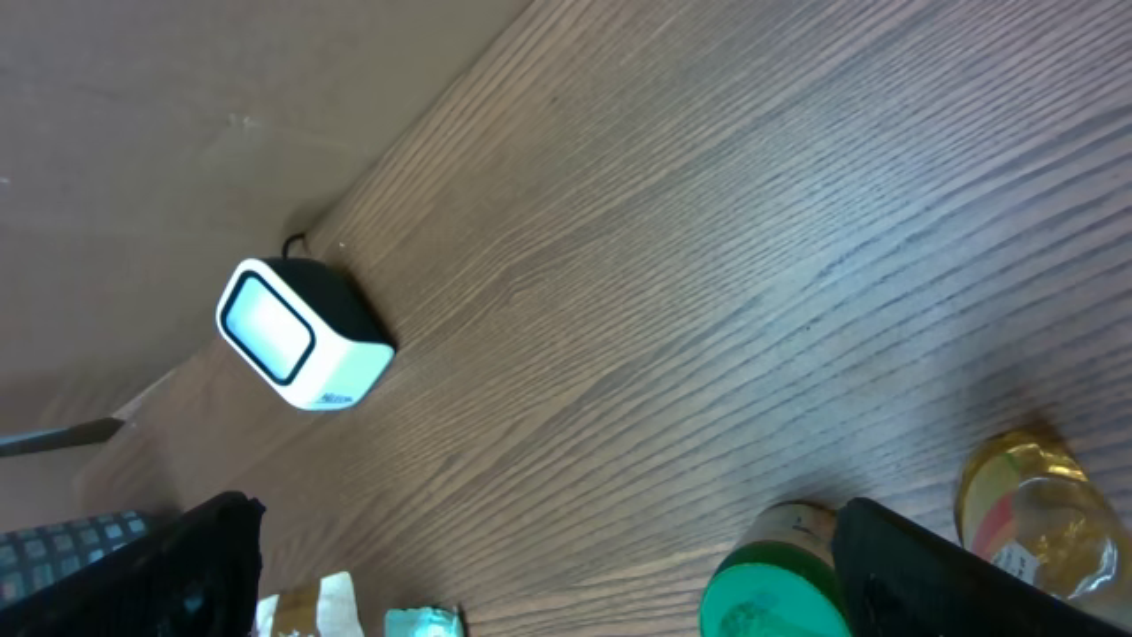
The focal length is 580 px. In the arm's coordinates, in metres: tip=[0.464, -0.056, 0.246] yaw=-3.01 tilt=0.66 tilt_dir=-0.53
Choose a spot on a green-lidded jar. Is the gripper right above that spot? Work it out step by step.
Green-lidded jar: at (772, 595)
Going straight down, the gripper lands at: (808, 366)
Gap right in the picture: about 0.000 m
Gap up in the picture: about -0.089 m
Picture right, in the arm's axes = (cos(yaw), sin(yaw)) = (cos(-3.01), sin(-3.01)) = (-0.991, -0.131)
Picture up, in the arm's axes = (-sin(yaw), cos(yaw)) = (0.131, -0.991)
Move = gap right * picture right + gap up * picture up = 0.000 * (-0.991, -0.131) + (-0.089) * (0.131, -0.991) = (-0.012, 0.088) m
Goal = tip + move = (0.464, -0.056) + (-0.012, 0.088) = (0.452, 0.032) m
Length of the move = sqrt((-0.012)^2 + 0.088^2) = 0.089 m
Lined up (within 0.02 m)? 0.089 >= 0.02, so no
